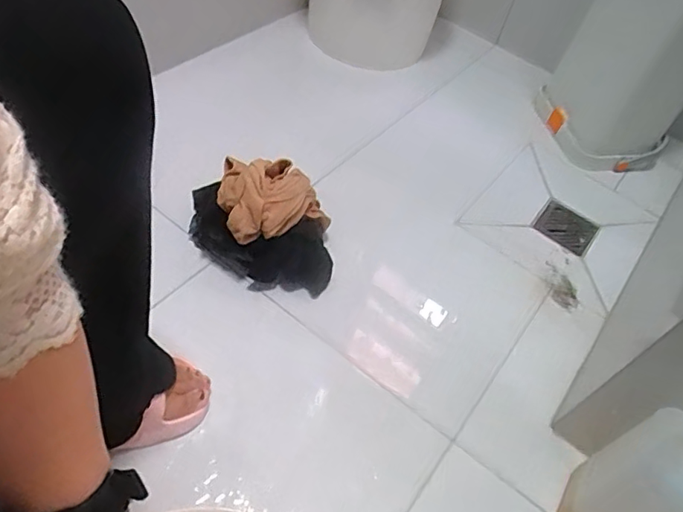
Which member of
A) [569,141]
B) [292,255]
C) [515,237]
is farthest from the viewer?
[569,141]

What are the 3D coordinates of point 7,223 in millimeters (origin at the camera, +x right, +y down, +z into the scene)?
(-152, -15, 242)

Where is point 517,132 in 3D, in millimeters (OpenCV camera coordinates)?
(359, -252, 1086)

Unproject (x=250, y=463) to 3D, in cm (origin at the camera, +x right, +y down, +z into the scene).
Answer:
(-10.3, 23.4, 60.2)

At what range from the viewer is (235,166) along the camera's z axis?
705 mm

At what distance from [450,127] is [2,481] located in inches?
38.03

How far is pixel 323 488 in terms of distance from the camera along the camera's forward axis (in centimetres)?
58.6

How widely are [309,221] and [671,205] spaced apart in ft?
2.203

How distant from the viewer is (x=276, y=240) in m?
0.723

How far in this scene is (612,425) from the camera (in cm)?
64.1

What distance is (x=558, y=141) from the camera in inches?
41.73

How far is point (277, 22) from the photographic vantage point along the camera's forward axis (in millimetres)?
1133

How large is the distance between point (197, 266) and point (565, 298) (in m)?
0.552

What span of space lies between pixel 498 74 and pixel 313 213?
25.22 inches

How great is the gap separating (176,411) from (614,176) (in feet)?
2.915

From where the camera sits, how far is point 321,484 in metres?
0.590

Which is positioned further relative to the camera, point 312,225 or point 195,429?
point 312,225

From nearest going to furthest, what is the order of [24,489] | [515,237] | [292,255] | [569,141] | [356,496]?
[24,489]
[356,496]
[292,255]
[515,237]
[569,141]

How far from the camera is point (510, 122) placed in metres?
1.091

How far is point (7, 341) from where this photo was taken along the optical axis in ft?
0.884

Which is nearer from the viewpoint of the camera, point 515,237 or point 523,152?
point 515,237

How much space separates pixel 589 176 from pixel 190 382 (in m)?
0.821

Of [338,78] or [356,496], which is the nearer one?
[356,496]
